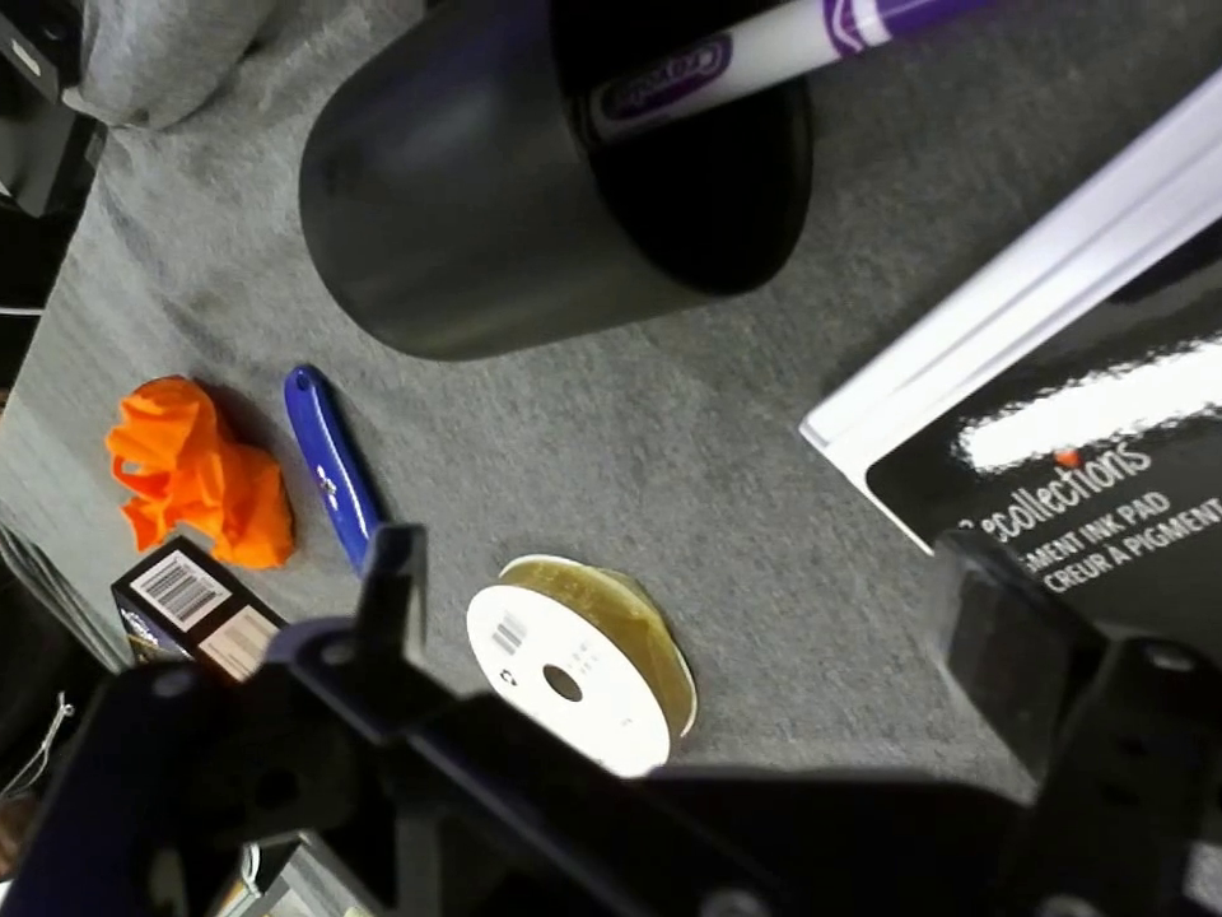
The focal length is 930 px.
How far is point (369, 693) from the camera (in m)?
0.11
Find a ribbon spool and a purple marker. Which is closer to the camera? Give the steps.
Ribbon spool: pixel (578, 657), depth: about 37.0 cm
Purple marker: pixel (737, 71), depth: about 20.0 cm
Comparison: 20.0 < 37.0
Closer to the camera: purple marker
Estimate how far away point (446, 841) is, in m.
0.10
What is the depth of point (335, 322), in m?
0.39
